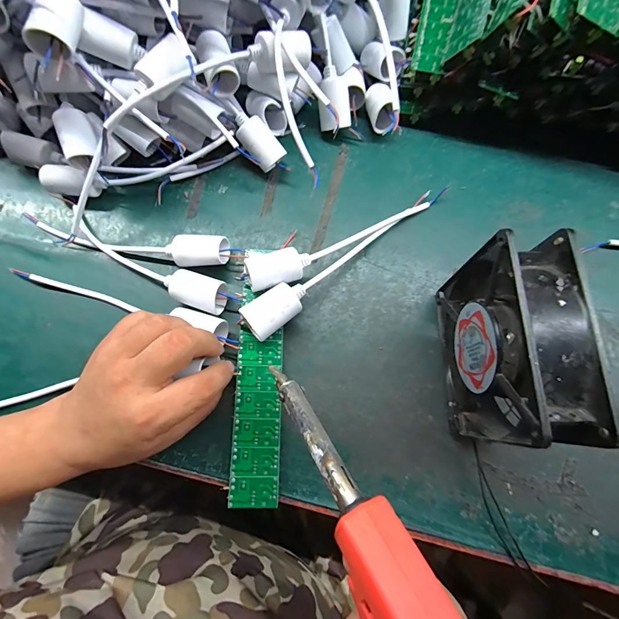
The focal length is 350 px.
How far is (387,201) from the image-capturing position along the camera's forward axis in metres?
0.337

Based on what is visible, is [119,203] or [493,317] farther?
[119,203]

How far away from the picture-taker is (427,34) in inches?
12.92

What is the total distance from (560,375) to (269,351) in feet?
0.631

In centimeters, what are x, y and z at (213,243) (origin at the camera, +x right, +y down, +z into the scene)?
(-8.1, -5.6, 29.4)

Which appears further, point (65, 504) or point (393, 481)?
point (65, 504)

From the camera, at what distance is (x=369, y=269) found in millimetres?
317

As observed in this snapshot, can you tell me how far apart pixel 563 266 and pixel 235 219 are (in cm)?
26.3

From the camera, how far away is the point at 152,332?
22.6 cm

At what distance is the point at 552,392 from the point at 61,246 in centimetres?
40.4

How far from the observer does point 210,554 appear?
1.014 feet

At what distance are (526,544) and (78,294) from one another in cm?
41.8

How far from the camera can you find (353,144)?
35.8cm

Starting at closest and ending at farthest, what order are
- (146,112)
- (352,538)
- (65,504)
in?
(352,538) → (146,112) → (65,504)

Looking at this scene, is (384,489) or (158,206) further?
(158,206)

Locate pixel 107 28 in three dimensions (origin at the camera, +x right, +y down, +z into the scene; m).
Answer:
(-0.165, -0.230, 0.282)

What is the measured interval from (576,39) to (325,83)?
0.668ft

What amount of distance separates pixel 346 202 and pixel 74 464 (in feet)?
0.995

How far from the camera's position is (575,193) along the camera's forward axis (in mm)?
340

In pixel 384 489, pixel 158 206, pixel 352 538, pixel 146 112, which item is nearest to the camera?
pixel 352 538

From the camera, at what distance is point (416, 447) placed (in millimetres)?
275

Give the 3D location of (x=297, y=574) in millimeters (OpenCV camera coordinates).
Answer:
(-12, 259, 337)

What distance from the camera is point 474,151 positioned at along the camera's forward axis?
35.2 centimetres
